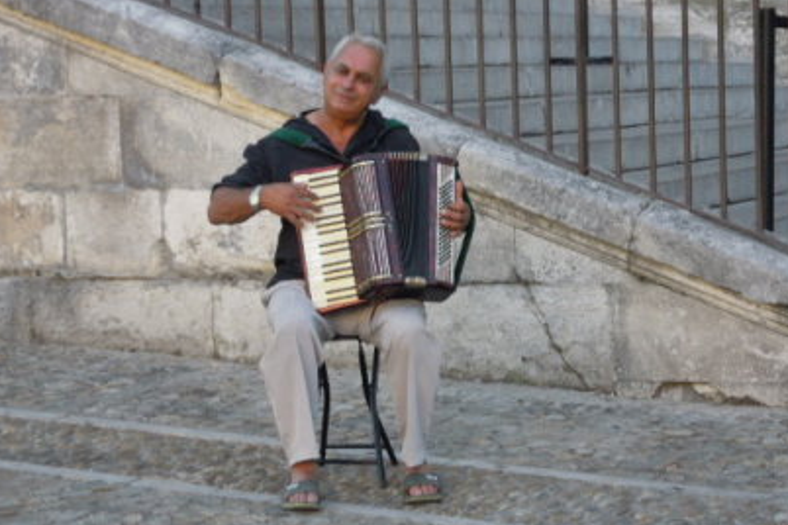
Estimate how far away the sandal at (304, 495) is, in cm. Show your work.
Edges: (282, 499), (321, 499)
Actual size ≈ 10.8 cm
Apparent size = 321 - 282 = 39 px
Focal length ≈ 2460 px
Depth = focal length * actual size / apparent size = 2460 * 10.8 / 39 = 681.2 cm
